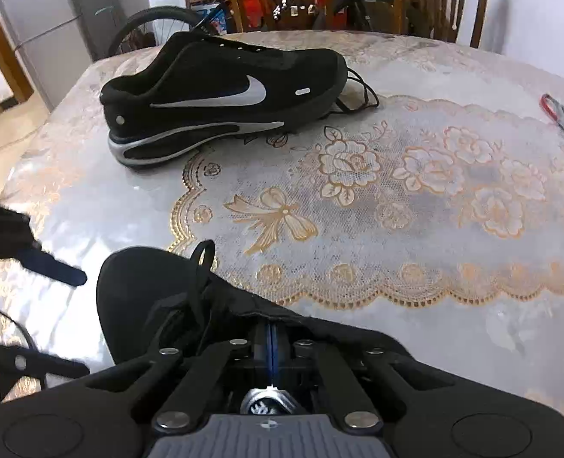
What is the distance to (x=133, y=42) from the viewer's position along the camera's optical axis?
133.6cm

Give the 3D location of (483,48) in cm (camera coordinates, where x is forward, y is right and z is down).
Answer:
(100.0, 85.9, -77.8)

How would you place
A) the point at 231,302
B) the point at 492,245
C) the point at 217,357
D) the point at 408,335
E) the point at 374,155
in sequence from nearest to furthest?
the point at 217,357 < the point at 231,302 < the point at 408,335 < the point at 492,245 < the point at 374,155

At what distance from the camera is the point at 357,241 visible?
271mm

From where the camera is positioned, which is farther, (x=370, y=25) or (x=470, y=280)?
(x=370, y=25)

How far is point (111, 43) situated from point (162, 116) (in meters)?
1.386

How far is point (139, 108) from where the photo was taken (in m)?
0.274

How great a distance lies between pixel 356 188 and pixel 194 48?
0.676 ft

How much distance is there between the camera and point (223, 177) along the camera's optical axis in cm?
32.1

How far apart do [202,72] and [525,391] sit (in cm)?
40.7

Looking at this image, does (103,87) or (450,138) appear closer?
(103,87)

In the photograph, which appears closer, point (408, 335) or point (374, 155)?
point (408, 335)

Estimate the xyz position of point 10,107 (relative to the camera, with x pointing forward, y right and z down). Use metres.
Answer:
(2.152, -2.669, -1.271)

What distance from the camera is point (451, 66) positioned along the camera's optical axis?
462 mm

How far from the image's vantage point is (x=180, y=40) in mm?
288

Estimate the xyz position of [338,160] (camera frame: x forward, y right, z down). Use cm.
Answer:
(32.7, 5.9, -7.2)

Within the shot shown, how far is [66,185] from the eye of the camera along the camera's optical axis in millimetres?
338

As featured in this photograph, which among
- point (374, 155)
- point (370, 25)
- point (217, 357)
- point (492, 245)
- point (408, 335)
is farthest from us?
point (370, 25)

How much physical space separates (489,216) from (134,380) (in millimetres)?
332

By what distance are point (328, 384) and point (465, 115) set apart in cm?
43.8

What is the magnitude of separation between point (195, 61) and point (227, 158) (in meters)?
0.112

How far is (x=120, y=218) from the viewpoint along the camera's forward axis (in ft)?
0.983

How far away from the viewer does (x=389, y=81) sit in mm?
419
